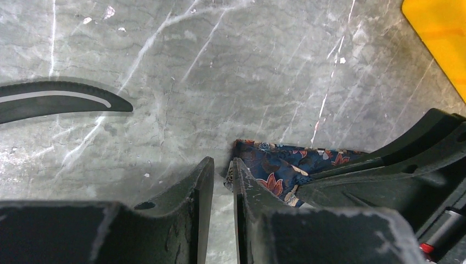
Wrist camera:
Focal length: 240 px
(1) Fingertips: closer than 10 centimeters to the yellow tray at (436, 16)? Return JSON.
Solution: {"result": false}
